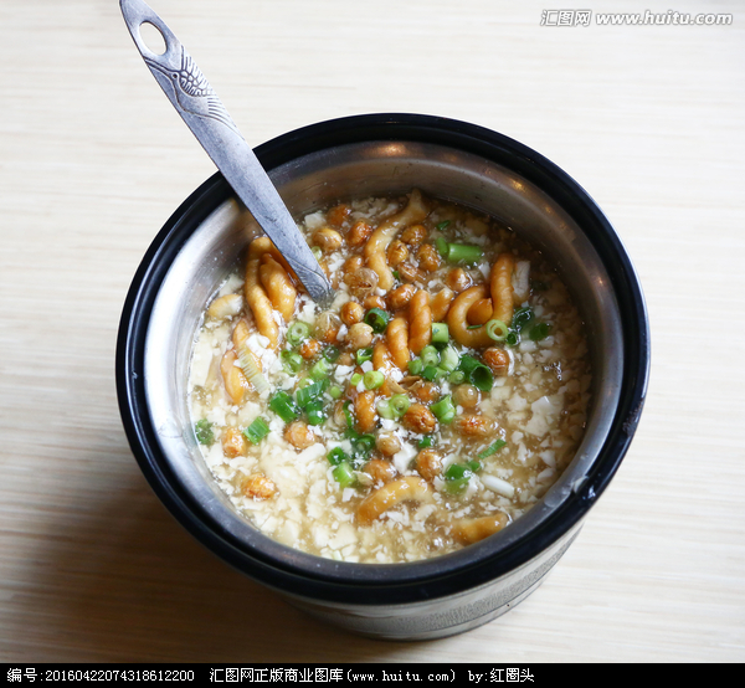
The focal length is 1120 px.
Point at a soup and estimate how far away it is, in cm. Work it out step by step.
Position in the image: (390, 384)
Edges: (196, 436), (580, 328)
Span in the image = sqrt((580 - 196)**2 + (436 - 328)**2) = 399 px
Real span ~ 11.4 cm
Depth = focal length * real span / span in the image = 1120 * 11.4 / 399 = 32.0 cm
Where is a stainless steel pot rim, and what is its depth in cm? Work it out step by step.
Position in the image: (433, 569)
Edges: (173, 509), (609, 226)
Span in the image = sqrt((609 - 173)**2 + (509 - 226)**2) = 520 px
Real span ~ 13.5 cm
Depth = focal length * real span / span in the image = 1120 * 13.5 / 520 = 29.1 cm
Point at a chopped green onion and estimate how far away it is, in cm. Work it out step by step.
Position in the image: (251, 368)
Edges: (240, 343), (263, 391)
Span in the image = sqrt((263 - 240)**2 + (391 - 343)**2) = 53 px
Real span ~ 1.6 cm
Depth = focal length * real span / span in the image = 1120 * 1.6 / 53 = 33.8 cm
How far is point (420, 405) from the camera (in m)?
0.317
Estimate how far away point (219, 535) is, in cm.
28.2
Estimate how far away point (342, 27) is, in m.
0.417
